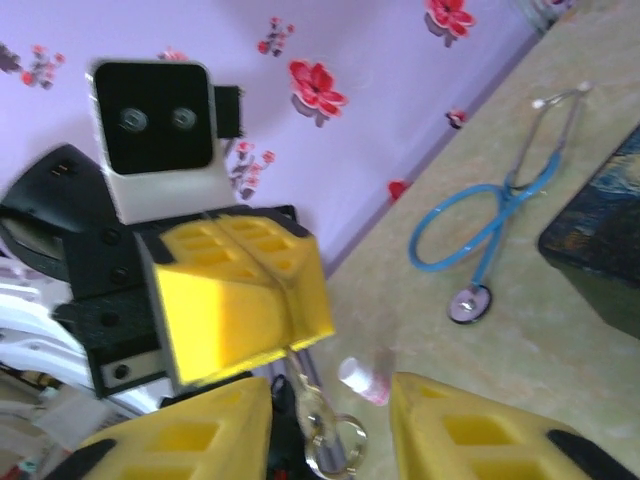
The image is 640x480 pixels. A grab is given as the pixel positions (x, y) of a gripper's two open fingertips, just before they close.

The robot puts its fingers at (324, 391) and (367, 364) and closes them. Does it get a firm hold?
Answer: No

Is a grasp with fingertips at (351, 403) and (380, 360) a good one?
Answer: Yes

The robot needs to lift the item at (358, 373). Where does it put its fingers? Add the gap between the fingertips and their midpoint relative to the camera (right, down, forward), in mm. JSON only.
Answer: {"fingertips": [[354, 403], [380, 362]], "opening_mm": 48, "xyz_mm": [45, 143, 392]}

